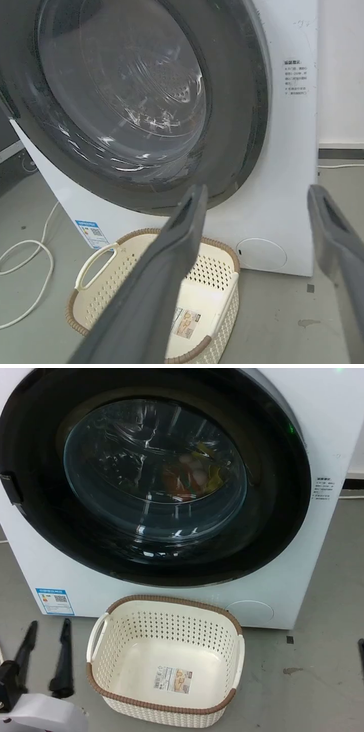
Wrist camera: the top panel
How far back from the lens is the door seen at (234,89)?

0.35 m, roughly.

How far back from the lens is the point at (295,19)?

0.30 m, roughly.

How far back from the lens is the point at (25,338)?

0.73 m, roughly.

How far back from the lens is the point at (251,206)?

0.52 m, roughly.

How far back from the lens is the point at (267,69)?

0.31 m, roughly.

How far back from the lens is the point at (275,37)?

0.33 m, roughly.

